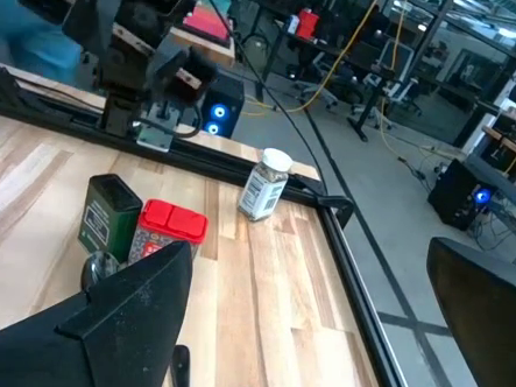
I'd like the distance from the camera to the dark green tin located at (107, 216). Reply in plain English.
Roughly 370 mm from the viewpoint.
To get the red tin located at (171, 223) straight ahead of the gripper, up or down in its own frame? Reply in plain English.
Move down.
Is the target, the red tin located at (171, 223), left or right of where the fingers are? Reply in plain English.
Left!
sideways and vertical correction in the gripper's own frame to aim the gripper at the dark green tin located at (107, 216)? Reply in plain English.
It's 183 mm left and 93 mm down.
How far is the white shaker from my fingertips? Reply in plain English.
I'd put it at 448 mm.
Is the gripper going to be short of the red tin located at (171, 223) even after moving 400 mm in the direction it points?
No.
